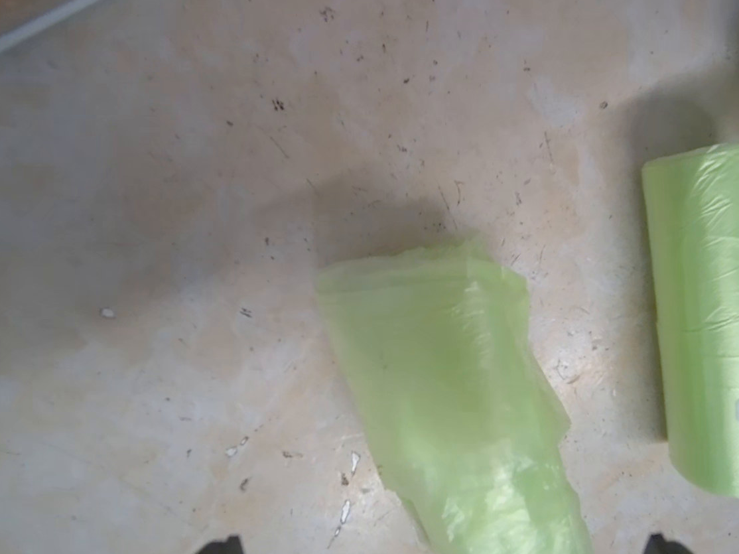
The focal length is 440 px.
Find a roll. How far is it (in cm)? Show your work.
Location: (722, 194)
Opposite edges: (721, 144), (721, 494)
Size in the image = 494 - 144 = 350 px
Physical size: about 12.4 cm
Depth = focal length * physical size / size in the image = 440 * 12.4 / 350 = 15.6 cm
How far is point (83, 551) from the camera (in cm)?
16.8
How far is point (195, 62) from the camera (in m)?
0.15
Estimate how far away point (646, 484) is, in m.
0.22
